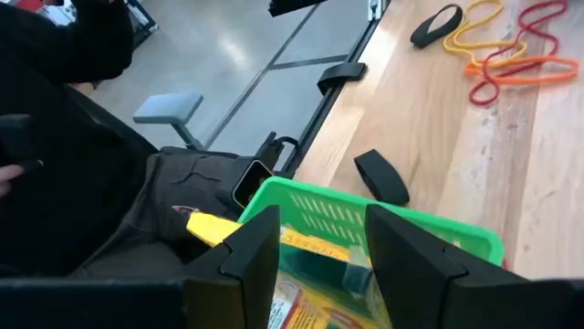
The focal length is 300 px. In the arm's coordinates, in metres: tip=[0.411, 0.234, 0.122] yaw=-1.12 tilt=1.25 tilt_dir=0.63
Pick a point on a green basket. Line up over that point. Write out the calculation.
Green basket: at (323, 211)
Where the gripper would land: (399, 320)
Error right in the picture ~ -0.024 m
Error up in the picture ~ 0.058 m
Picture right, in the arm's axes = (cos(yaw), sin(yaw)) = (cos(-1.12), sin(-1.12)) = (0.436, -0.900)
Picture up, in the arm's axes = (-sin(yaw), cos(yaw)) = (0.900, 0.436)
Move = error right * picture right + error up * picture up = -0.024 * (0.436, -0.900) + 0.058 * (0.900, 0.436) = (0.042, 0.047) m
Target = tip + move = (0.411, 0.234) + (0.042, 0.047) = (0.453, 0.281) m
Distance to move = sqrt(0.042**2 + 0.047**2) = 0.063 m
Lined up before moving (within 0.02 m)? 0.063 >= 0.02, so no
